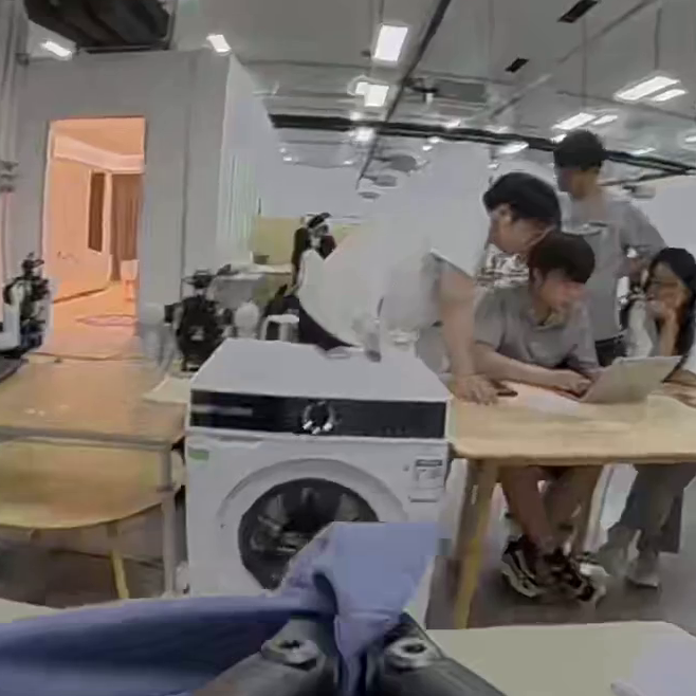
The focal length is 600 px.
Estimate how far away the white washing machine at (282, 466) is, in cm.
134.7
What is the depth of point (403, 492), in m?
1.336
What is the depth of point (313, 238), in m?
6.327
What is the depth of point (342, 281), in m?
1.841
